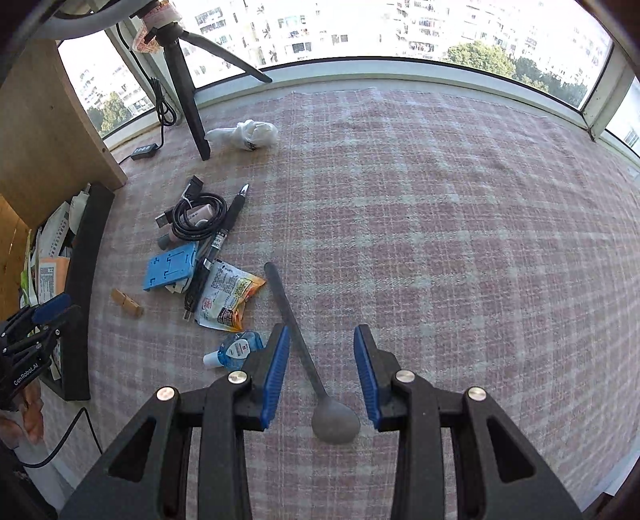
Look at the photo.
Question: What's the camera depth reading for the point at [252, 300]? Answer in a sentence.
Answer: It's about 0.207m away.

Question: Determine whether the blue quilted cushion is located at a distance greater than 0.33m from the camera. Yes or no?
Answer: No blue quilted cushion in view, so I can't say.

Question: Give a pixel on a black pen, and its distance along the optical axis in metres.
Answer: [227, 219], 0.225m

Question: Say the depth of the point at [304, 143]. Answer in a sentence.
Answer: Its depth is about 0.260m.

Question: Point to a long grey spoon.
Answer: [316, 383]

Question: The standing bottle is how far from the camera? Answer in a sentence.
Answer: There isn't a standing bottle in this view.

Question: Point to the small blue bottle, then give the depth in metres.
Answer: [236, 350], 0.178m

